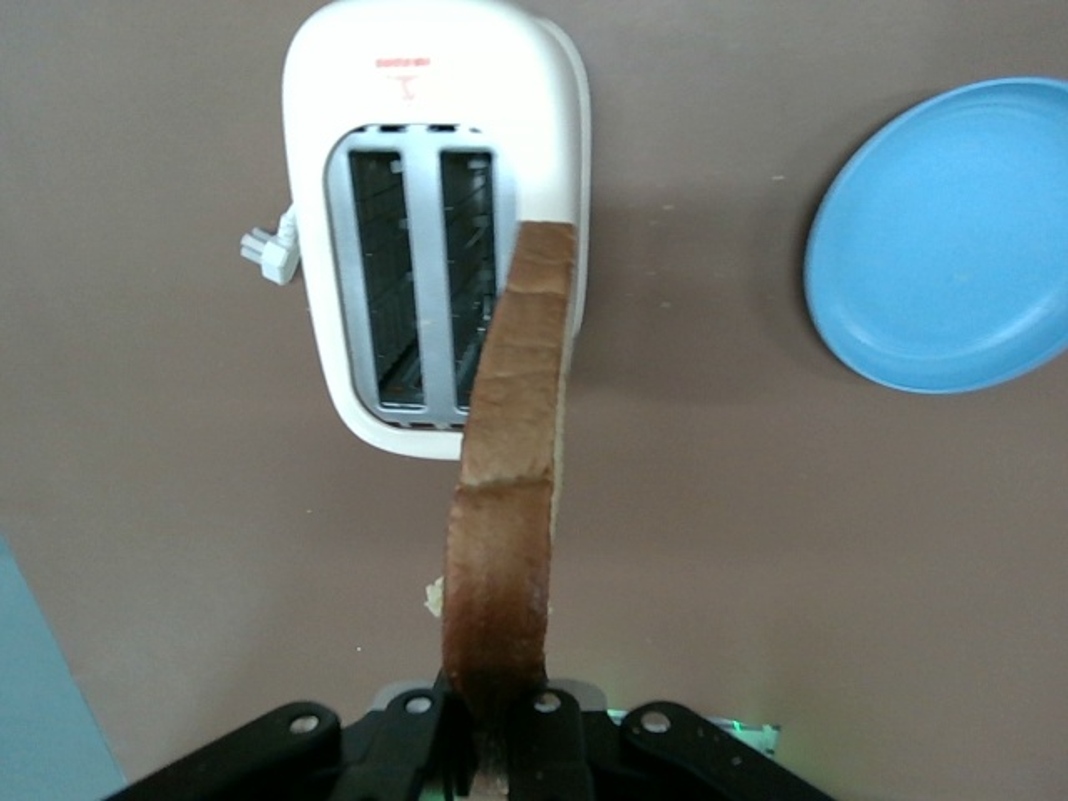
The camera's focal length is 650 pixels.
Query: how wide would u say the slice at pixel (511, 486) is
Result: 2.0 cm
Query: camera to the slice at pixel (511, 486) distance pls
1) 2.7 cm
2) 5.8 cm
3) 12.5 cm
Result: 3
